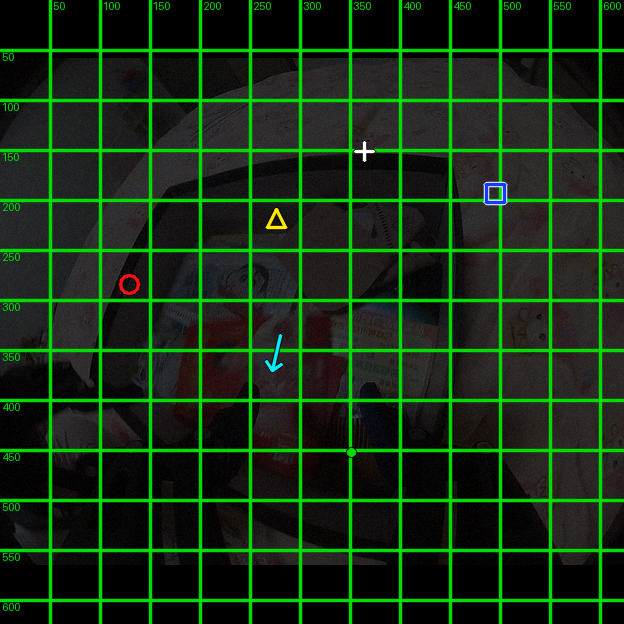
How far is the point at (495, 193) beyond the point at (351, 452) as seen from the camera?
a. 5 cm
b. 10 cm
a
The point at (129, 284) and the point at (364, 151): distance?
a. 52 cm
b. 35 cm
b
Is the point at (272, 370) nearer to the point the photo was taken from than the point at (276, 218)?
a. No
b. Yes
b
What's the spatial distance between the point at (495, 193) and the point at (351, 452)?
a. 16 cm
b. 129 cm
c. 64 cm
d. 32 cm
d
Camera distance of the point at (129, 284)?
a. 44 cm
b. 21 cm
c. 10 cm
b
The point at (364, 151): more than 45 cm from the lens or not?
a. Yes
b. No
b
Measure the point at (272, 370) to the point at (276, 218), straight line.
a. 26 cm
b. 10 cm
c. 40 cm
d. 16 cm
d
